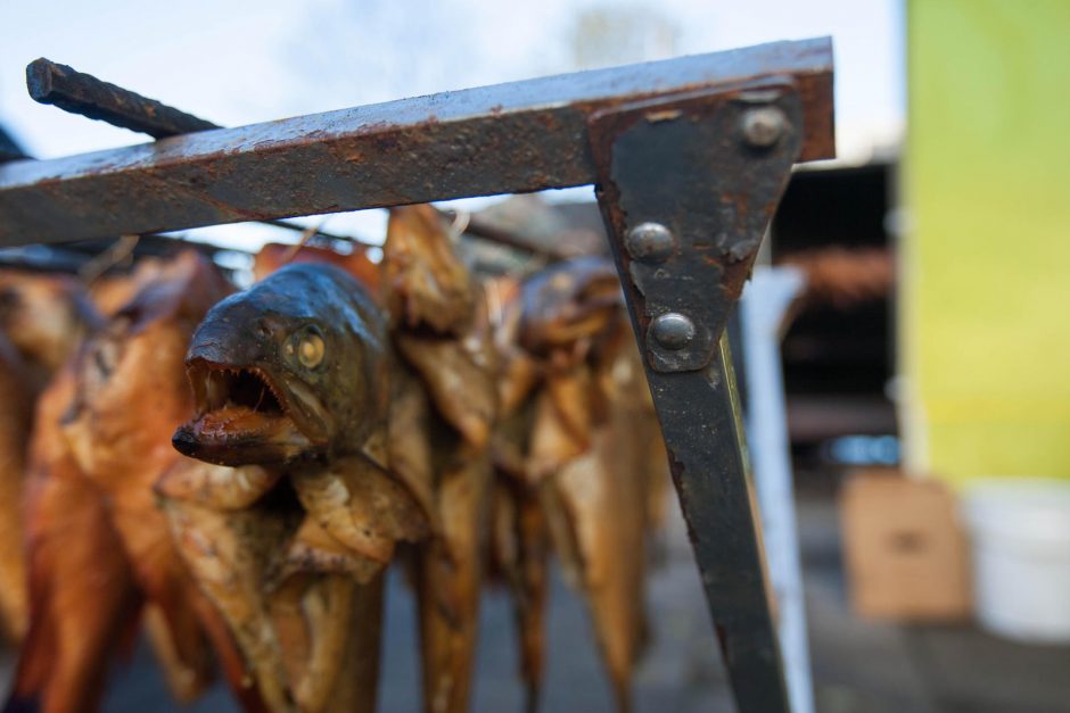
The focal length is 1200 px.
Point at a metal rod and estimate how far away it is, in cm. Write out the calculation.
Pixel: (155, 125)
Edge pixels: (27, 75), (533, 248)
Size in pixels = sqrt((533 - 27)^2 + (248 - 75)^2) = 535 px
Actual size: about 33.7 cm
Distance = focal length * actual size / size in pixels = 1200 * 33.7 / 535 = 75.6 cm
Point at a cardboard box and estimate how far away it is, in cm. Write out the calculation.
Pixel: (904, 548)
Edge pixels: (866, 471), (938, 619)
Size in pixels = sqrt((938 - 866)^2 + (619 - 471)^2) = 165 px
Actual size: about 37.4 cm
Distance = focal length * actual size / size in pixels = 1200 * 37.4 / 165 = 272.0 cm
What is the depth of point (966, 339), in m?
3.126
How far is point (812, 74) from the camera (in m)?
0.656
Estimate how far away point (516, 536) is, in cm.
172.1
